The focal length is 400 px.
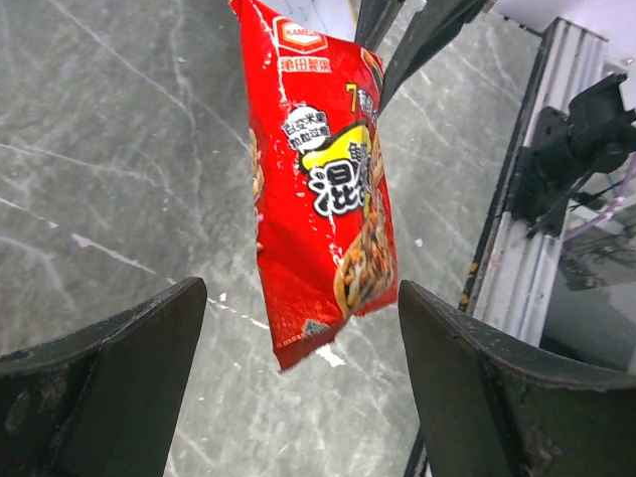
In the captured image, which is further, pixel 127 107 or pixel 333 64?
pixel 127 107

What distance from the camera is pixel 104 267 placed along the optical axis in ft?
1.376

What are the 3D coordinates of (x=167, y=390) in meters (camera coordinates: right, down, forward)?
(-0.049, 0.049, 0.126)

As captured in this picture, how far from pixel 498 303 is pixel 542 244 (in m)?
0.110

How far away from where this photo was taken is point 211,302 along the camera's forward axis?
42.8 cm

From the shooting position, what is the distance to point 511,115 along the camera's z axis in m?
0.579

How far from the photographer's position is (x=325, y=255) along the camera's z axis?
0.465 ft

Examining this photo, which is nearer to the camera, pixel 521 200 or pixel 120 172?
pixel 120 172

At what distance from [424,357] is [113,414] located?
0.092 metres

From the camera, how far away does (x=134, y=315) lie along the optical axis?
113 millimetres

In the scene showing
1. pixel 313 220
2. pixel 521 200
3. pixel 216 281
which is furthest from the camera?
pixel 521 200

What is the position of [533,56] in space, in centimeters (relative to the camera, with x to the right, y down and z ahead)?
(34.4, -28.9, 62.5)

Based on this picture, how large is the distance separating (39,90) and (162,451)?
0.508 meters

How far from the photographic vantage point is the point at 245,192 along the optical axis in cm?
47.2

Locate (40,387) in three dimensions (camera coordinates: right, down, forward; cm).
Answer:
(-4.9, 2.6, 6.8)

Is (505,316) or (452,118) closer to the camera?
(505,316)

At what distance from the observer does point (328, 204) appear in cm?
14.1

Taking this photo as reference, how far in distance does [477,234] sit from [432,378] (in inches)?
16.82

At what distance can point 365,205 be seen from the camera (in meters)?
0.158

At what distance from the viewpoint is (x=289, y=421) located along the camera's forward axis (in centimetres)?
40.6

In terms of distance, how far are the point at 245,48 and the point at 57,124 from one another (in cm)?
43.0

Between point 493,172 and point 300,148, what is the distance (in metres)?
0.478

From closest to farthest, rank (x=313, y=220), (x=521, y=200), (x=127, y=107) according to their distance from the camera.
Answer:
(x=313, y=220) → (x=127, y=107) → (x=521, y=200)
